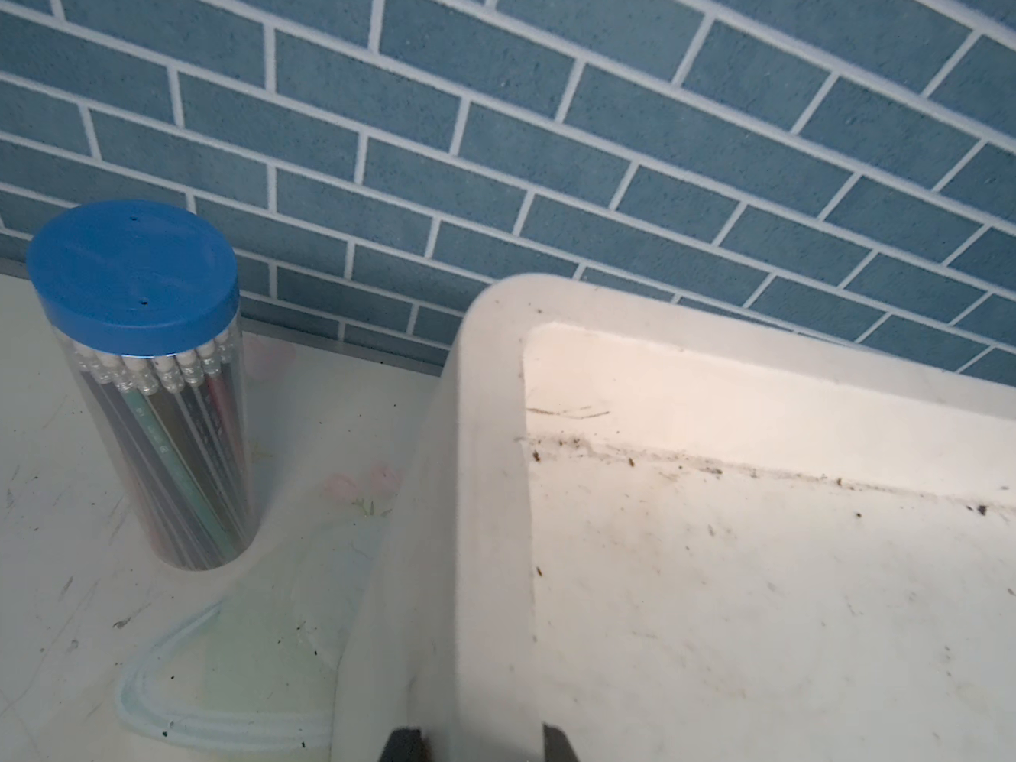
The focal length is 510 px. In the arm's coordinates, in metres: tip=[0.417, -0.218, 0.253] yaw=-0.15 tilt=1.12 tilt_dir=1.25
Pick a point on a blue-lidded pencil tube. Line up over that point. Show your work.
Blue-lidded pencil tube: at (132, 266)
Where the gripper would land: (476, 735)
Offset right in the image ≈ -0.115 m
Offset up in the image ≈ 0.147 m
Image right, in the arm's axes = (cos(yaw), sin(yaw)) = (cos(-0.15), sin(-0.15)) = (0.989, -0.149)
Image up, in the arm's axes = (-sin(yaw), cos(yaw)) = (0.149, 0.989)
Move = offset right · image right + offset up · image up = -0.115 · (0.989, -0.149) + 0.147 · (0.149, 0.989) = (-0.092, 0.163) m
Goal = tip + move = (0.417, -0.218) + (-0.092, 0.163) = (0.325, -0.055) m
Length of the move = √((-0.092)² + 0.163²) = 0.187 m
Lined up before the move (within 0.02 m)? 0.187 ≥ 0.02, so no
